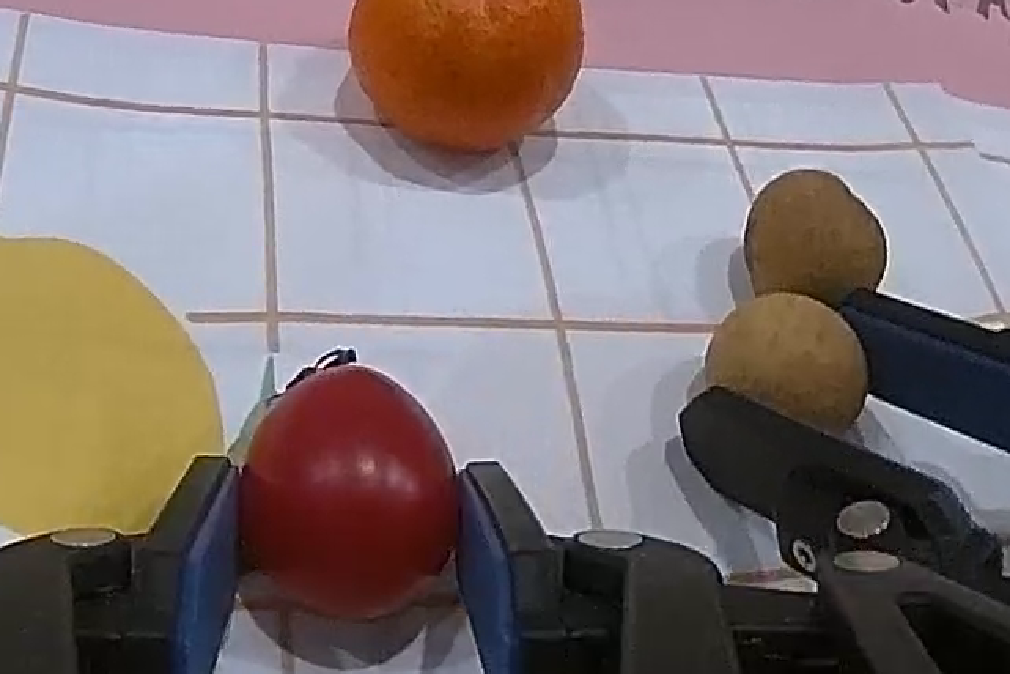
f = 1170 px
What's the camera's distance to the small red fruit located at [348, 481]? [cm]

13.5 cm.

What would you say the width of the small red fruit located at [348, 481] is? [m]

0.029 m.

